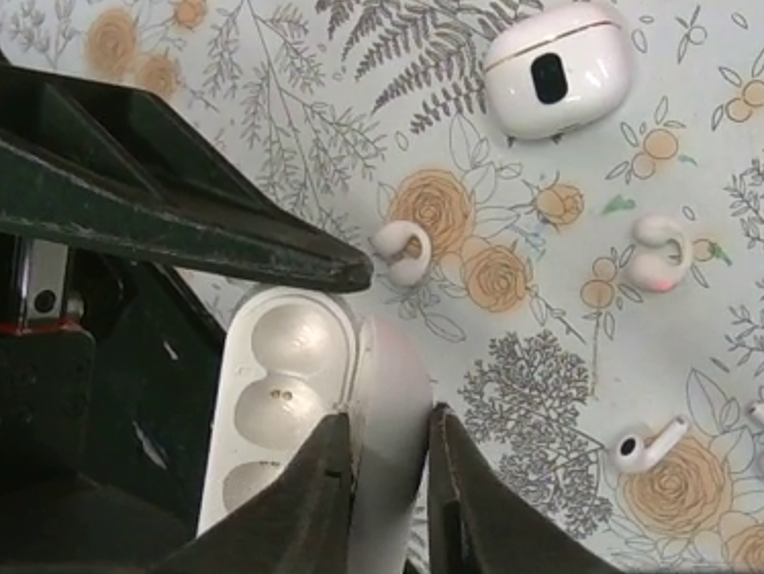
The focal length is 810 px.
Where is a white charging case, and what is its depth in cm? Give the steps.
Location: (558, 72)
Edges: (487, 94), (628, 47)
Apparent size = √((628 - 487)² + (94 - 47)²) = 149 px
Actual size ≈ 5.5 cm
Depth = focal length × actual size / apparent size = 810 × 5.5 / 149 = 29.9 cm
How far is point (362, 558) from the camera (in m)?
0.144
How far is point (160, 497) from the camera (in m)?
0.419
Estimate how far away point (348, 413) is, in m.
0.145
